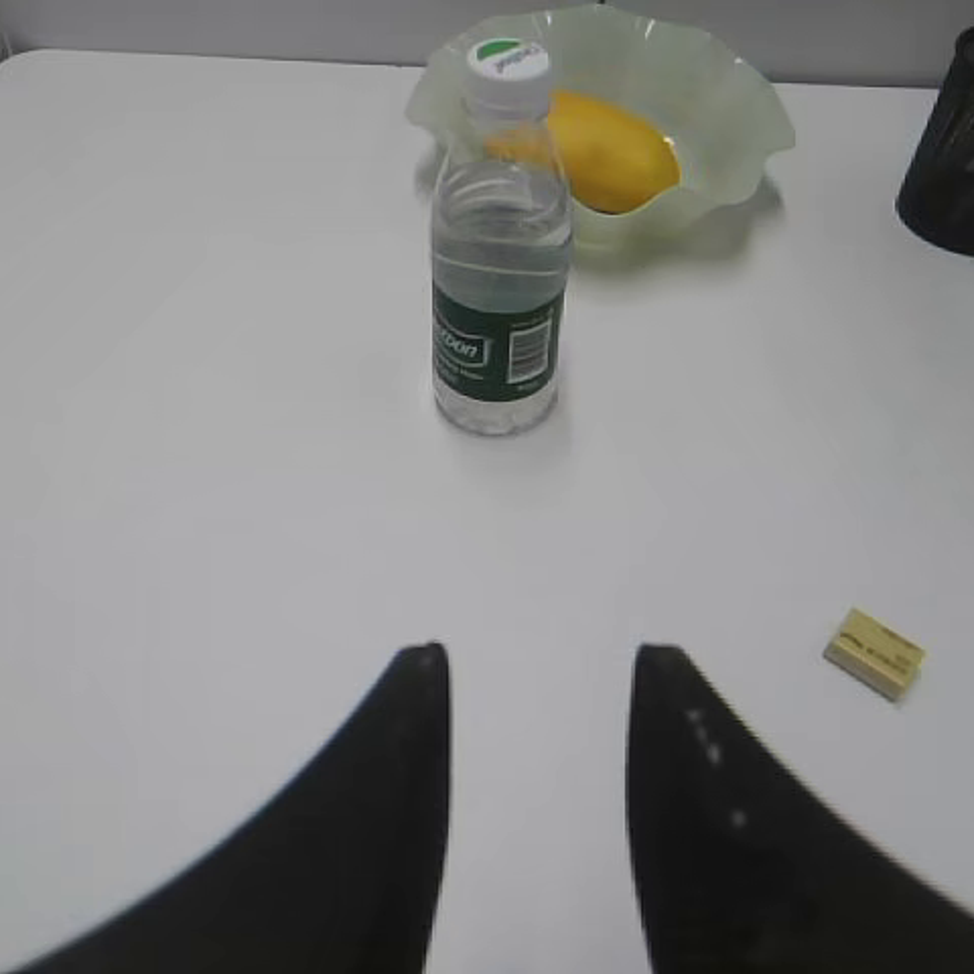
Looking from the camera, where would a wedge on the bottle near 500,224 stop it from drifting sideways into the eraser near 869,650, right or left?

Right.

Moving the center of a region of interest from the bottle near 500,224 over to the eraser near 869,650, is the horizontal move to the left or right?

Right.

